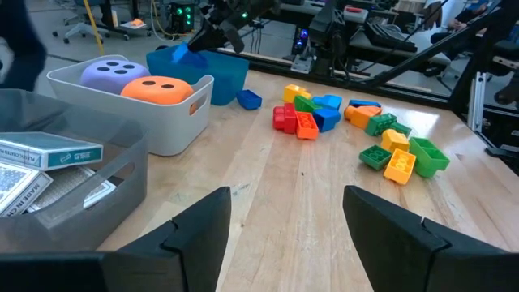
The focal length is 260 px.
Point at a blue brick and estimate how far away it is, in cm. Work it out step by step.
Location: (249, 100)
Endpoints: (238, 100), (261, 100)
Size in pixels = 261 − 238 = 23 px
Actual size ≈ 4.9 cm
Distance from the camera = focal length × actual size / size in pixels = 260 × 4.9 / 23 = 55.4 cm
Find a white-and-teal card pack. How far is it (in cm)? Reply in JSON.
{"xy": [38, 150], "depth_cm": 24.1}
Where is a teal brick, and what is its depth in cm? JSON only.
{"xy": [375, 156], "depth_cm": 40.7}
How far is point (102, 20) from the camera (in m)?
3.11
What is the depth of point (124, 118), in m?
0.28
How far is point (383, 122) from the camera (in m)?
0.49
